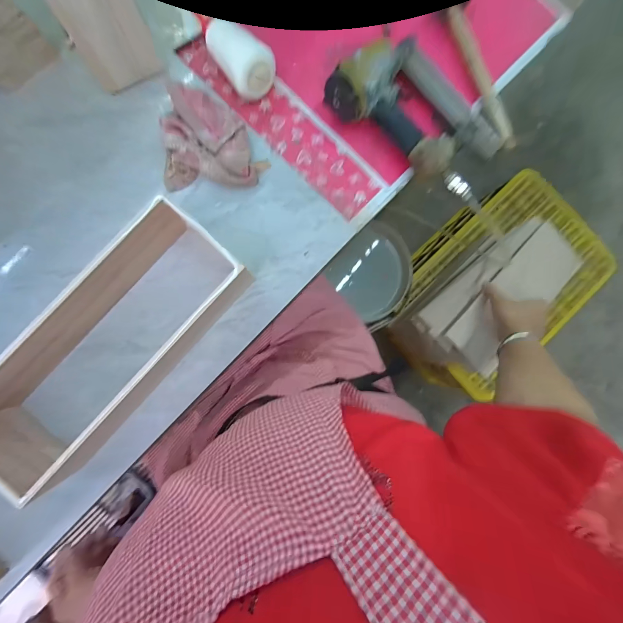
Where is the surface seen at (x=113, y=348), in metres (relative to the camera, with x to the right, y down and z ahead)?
(-0.265, 0.050, 0.392)

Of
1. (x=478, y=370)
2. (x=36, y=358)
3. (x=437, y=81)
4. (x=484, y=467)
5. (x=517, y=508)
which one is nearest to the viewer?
(x=517, y=508)

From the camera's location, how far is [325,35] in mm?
451

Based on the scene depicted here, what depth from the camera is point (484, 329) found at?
57.6 cm

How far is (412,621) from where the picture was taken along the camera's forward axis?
0.115 m

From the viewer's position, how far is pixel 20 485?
314mm

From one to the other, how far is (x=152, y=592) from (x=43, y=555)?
1.200 ft

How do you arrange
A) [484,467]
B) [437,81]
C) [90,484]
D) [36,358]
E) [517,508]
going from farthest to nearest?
[437,81] > [90,484] > [36,358] > [484,467] > [517,508]

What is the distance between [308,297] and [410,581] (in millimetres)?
392

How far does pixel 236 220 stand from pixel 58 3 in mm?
302

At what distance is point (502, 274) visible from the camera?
1.956 ft

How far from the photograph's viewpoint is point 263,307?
1.369ft

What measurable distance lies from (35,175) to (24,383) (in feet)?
0.891

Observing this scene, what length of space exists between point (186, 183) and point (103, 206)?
127mm

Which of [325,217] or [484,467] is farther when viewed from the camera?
[325,217]

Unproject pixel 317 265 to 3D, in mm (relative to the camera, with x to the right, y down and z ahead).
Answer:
(8, -66, 420)

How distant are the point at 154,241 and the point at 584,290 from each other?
110.0 cm

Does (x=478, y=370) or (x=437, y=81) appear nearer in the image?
(x=437, y=81)

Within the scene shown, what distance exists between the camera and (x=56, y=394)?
382 mm

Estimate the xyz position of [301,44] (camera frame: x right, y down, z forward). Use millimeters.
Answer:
(-15, -406, 445)

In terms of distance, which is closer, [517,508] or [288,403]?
[517,508]

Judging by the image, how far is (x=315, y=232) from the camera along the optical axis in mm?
422

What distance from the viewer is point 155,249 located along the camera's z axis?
382 mm
